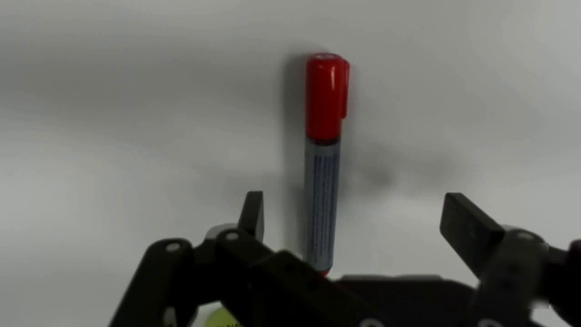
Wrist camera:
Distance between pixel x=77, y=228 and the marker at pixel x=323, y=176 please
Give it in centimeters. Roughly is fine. Best guess: 17 cm.
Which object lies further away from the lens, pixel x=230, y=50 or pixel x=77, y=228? The farther one is pixel x=77, y=228.
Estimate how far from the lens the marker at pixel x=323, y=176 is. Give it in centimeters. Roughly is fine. Roughly 17 cm.
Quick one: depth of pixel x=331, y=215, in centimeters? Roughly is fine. Approximately 18 cm.
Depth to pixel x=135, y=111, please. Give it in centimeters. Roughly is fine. Looks like 17 cm.
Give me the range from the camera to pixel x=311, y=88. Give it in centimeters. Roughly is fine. I'd say 15 cm.
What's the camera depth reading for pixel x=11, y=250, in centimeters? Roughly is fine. Somewhere near 23 cm.
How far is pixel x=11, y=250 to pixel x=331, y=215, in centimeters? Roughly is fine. approx 22 cm
